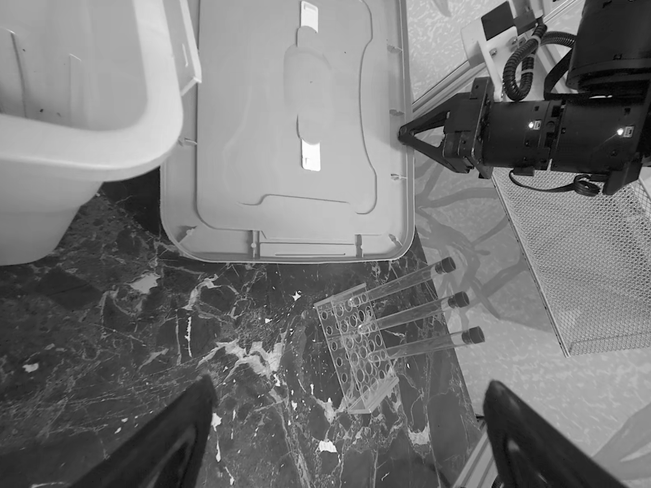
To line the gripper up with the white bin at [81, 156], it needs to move eighty-one millimetres left.
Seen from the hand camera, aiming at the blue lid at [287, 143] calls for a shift up.
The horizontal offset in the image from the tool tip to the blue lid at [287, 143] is fifty-five millimetres left.
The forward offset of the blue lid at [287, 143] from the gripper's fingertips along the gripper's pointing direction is two hundred twenty-two millimetres.
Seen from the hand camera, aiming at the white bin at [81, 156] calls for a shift up.
